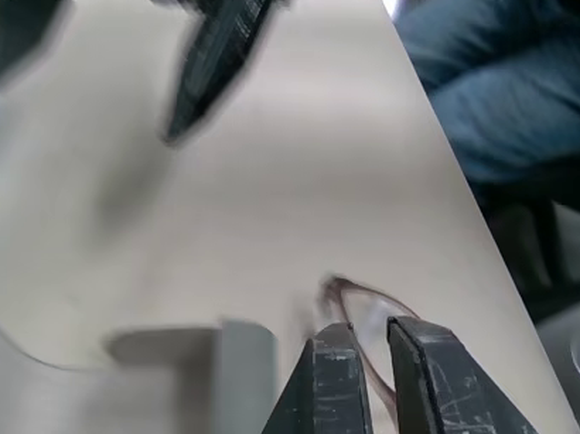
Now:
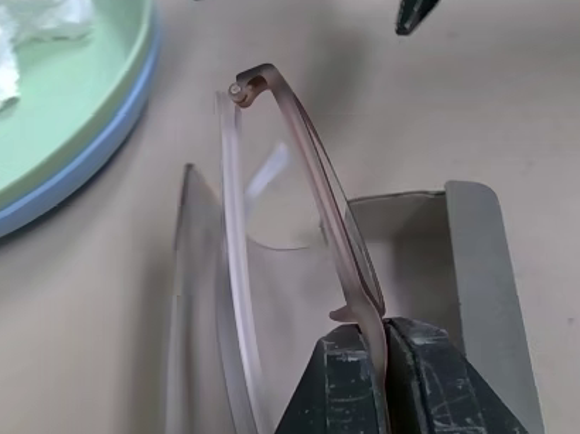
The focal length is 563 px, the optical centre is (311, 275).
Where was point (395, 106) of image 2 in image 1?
[207, 233]
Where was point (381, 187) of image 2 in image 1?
[179, 311]
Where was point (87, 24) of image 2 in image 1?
out of view
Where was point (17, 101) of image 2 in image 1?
out of view
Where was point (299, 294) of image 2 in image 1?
[76, 418]
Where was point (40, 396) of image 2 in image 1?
out of view
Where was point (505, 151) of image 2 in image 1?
[301, 285]
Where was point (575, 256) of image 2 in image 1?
hidden
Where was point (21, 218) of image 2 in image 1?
out of view
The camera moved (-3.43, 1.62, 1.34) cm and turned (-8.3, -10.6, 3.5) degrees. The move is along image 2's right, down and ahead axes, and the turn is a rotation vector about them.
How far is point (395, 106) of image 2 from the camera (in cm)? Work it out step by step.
Same point in image 1: (207, 233)
Lens distortion: small
Corrected for the turn = (207, 233) rotated by (8.3, 10.6, -3.5) degrees = (307, 154)
Shift in x = 307 - 395 = -88 px
Pixels from centre = 307 - 311 = -4 px
Depth = (focal length * move right - pixels from centre * move ahead) / shift = (563 * (-3.43) - (-4) * 1.34) / (-88) = (-1931.09 - (-5.36)) / (-88) = -1925.73 / (-88) = 21.9 cm
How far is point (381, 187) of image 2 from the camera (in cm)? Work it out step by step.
Same point in image 1: (179, 311)
Lens distortion: small
Corrected for the turn = (179, 311) rotated by (8.3, 10.6, -3.5) degrees = (285, 234)
Shift in x = 285 - 381 = -96 px
Pixels from centre = 285 - 311 = -26 px
Depth = (focal length * move right - pixels from centre * move ahead) / shift = (563 * (-3.43) - (-26) * 1.34) / (-96) = (-1931.09 - (-34.84)) / (-96) = -1896.25 / (-96) = 19.8 cm
